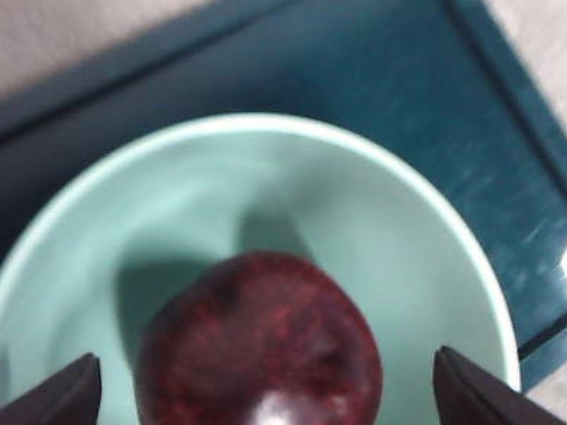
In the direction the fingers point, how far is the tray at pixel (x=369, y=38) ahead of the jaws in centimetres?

approx. 12.9 cm

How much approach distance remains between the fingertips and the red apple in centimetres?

approx. 1.3 cm

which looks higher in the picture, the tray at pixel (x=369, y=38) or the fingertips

the tray at pixel (x=369, y=38)

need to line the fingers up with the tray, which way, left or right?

right

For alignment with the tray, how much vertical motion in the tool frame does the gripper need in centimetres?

up 5.1 cm

